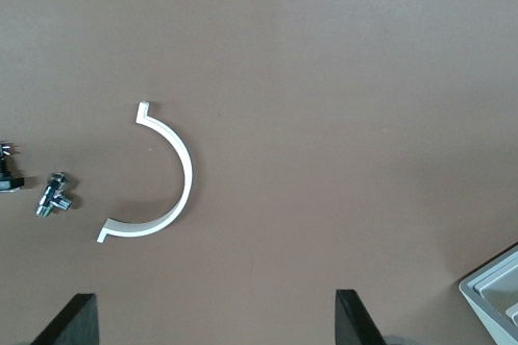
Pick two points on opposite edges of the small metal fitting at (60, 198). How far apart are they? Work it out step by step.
True span ≈ 3.5 cm
Edge pixels: (45, 192), (71, 203)
Span in the image = √((71 - 45)² + (203 - 192)²) = 28 px
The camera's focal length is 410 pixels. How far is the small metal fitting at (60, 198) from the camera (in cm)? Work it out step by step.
Distance from the camera = focal length × true span / span in the image = 410 × 3.5 / 28 = 51.2 cm
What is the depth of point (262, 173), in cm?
54.1
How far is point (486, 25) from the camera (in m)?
0.509
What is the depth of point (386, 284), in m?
0.582
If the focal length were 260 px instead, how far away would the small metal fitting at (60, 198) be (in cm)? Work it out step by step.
Distance from the camera = focal length × true span / span in the image = 260 × 3.5 / 28 = 32.5 cm
